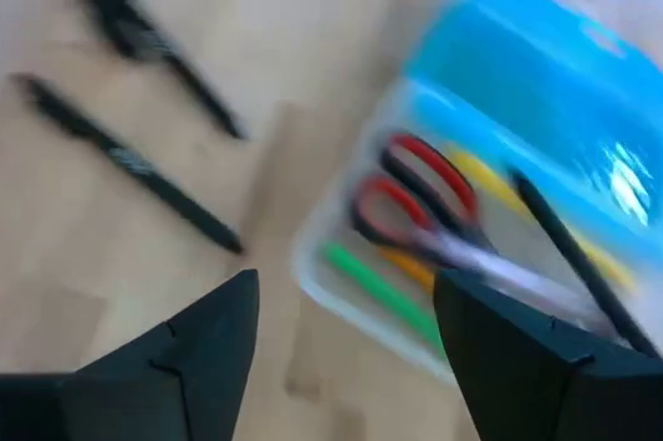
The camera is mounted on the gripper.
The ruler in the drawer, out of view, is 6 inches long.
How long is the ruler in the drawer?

6 inches

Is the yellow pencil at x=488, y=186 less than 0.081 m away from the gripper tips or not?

no

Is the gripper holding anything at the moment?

No, it looks empty

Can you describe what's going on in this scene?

A dark two-fingered gripper is above a light wooden surface. On one side lie two black pens, and on the other is an open plastic case with a blue lid. The case holds scissors and several colourful stick-shaped items.

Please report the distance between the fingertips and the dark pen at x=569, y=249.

about 0.171 m

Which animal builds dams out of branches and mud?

The beaver

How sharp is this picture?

Quite blurry

